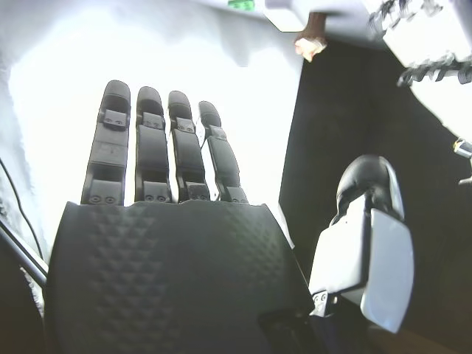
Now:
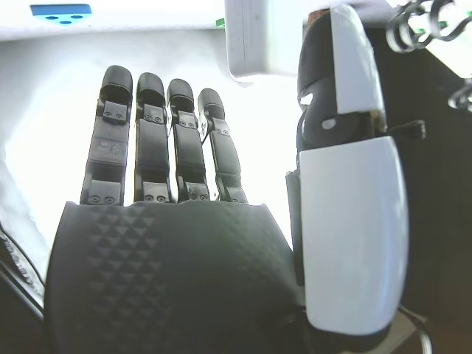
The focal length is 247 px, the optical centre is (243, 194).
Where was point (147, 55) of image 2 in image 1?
[161, 18]
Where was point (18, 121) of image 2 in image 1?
[27, 47]
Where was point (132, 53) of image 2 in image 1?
[149, 13]
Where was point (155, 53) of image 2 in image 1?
[169, 18]
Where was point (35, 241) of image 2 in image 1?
[17, 173]
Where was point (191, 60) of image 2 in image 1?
[199, 33]
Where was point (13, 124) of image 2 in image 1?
[21, 49]
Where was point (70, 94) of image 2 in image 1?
[84, 34]
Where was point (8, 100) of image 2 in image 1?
[21, 25]
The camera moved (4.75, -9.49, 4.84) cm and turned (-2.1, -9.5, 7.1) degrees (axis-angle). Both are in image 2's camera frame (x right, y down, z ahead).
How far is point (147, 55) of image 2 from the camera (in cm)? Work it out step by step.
In image 1: (161, 18)
Lens distortion: small
With the camera's turn undone = (161, 18) rotated by (2.1, 9.5, -7.1) degrees = (182, 22)
Disparity in x = 182 - 147 = 35 px
Pixels from centre = 182 - 243 = -61 px
Depth = (focal length × move right - pixels from centre × move ahead) / disparity = (247 × 4.75 - (-61) × 4.84) / 35 = (1173.25 - (-295.24)) / 35 = 1468.49 / 35 = 42.0 cm
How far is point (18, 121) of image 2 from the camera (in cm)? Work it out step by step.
In image 1: (27, 47)
Lens distortion: too large to triangulate
Depth by eye ≈ 37.5 cm
